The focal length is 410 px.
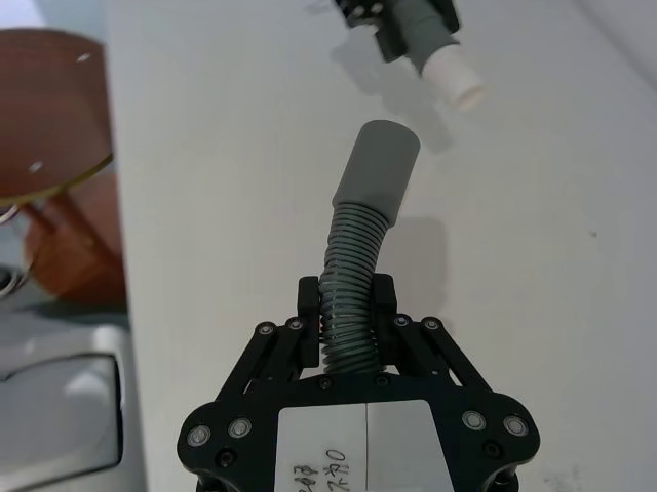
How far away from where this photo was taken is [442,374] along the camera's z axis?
12.7cm

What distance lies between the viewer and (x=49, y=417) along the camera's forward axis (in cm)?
42.5

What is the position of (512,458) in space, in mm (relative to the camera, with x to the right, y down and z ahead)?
(44, 52, 96)

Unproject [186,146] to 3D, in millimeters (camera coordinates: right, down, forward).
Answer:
(-99, -69, 277)

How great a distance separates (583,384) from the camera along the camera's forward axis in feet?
0.800

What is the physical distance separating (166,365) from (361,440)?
139 millimetres

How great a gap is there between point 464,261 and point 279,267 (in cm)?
13.1

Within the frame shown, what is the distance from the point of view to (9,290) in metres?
0.761

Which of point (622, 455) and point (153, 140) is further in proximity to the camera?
point (153, 140)

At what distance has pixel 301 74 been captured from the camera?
32.5cm

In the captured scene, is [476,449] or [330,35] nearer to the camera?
[476,449]

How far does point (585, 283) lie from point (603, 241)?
1.59 inches

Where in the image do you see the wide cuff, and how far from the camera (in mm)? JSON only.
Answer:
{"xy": [378, 170], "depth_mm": 165}

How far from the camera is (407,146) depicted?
0.560 ft

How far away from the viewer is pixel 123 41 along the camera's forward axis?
12.65 inches

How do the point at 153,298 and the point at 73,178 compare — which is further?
the point at 73,178

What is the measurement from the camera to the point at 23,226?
804 millimetres

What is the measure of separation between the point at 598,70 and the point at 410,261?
0.280 metres
